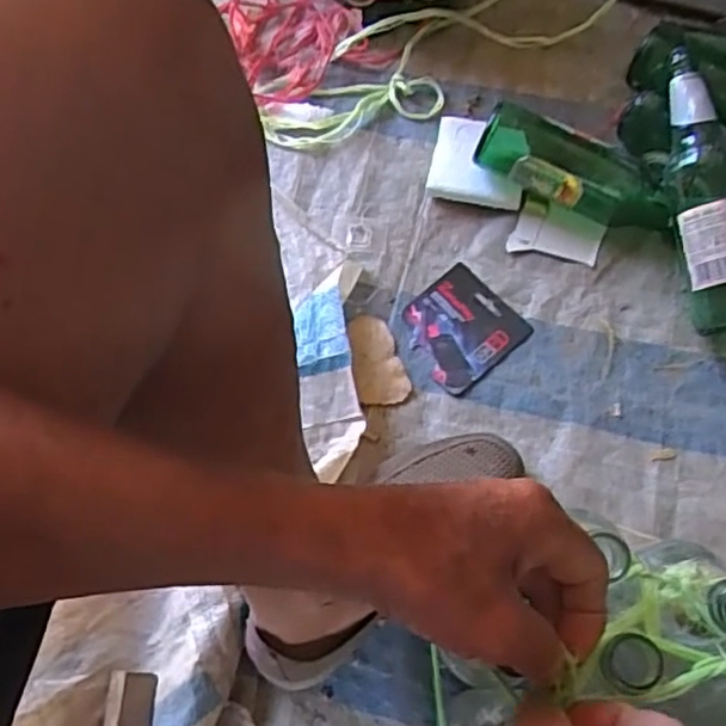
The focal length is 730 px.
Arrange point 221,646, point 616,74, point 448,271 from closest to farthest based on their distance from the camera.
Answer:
point 221,646
point 448,271
point 616,74

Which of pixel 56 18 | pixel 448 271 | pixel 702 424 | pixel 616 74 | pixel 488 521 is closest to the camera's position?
pixel 56 18

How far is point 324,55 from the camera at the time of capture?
35.31 inches

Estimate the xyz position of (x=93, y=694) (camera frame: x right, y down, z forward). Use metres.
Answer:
(-0.210, 0.259, 0.574)

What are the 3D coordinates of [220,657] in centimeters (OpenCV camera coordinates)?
(-11.0, 22.6, 56.5)

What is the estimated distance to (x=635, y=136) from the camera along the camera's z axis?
0.811m

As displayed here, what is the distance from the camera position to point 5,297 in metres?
0.237

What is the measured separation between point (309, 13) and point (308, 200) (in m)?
0.287

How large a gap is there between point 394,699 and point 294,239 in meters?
0.455

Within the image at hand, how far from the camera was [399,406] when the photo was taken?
2.276ft

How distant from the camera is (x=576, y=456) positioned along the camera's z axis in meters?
0.665

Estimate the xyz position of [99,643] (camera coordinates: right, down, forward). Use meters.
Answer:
(-0.212, 0.226, 0.593)

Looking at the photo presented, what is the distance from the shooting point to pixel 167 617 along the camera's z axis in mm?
603

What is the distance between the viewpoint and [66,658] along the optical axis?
1.879 feet

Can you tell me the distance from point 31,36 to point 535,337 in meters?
0.584

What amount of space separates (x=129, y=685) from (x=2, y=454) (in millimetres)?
432

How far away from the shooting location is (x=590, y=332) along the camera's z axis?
73.0cm

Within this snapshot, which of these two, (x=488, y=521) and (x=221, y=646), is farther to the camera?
(x=221, y=646)

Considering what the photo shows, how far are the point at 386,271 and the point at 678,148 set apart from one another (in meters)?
0.305

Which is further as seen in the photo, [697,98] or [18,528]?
[697,98]

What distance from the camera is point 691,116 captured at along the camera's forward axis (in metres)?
0.694

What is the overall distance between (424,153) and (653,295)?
0.295 metres

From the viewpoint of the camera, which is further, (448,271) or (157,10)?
(448,271)
